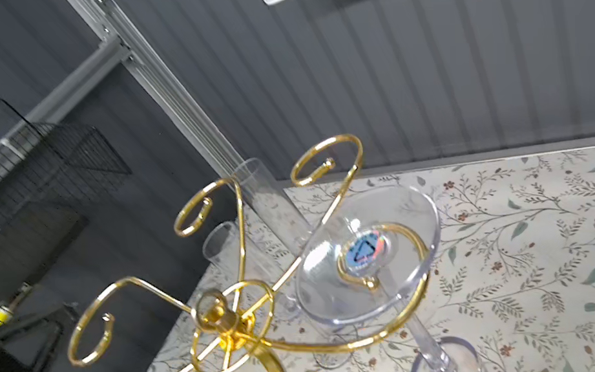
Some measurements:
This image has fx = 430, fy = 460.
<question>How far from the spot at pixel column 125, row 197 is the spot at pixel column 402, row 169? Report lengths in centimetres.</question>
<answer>About 52.3 cm apart.</answer>
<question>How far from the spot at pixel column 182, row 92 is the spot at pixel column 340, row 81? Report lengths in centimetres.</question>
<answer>About 36.0 cm apart.</answer>
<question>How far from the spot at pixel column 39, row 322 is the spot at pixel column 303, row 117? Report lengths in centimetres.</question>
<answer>About 58.8 cm apart.</answer>
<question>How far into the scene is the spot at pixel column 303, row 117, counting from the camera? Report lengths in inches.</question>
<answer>The spot at pixel column 303, row 117 sits about 34.1 in away.</answer>
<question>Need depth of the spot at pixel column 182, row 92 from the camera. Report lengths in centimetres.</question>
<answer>The depth is 95.9 cm.</answer>
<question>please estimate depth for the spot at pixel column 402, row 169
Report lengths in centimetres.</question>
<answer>Approximately 78.9 cm.</answer>
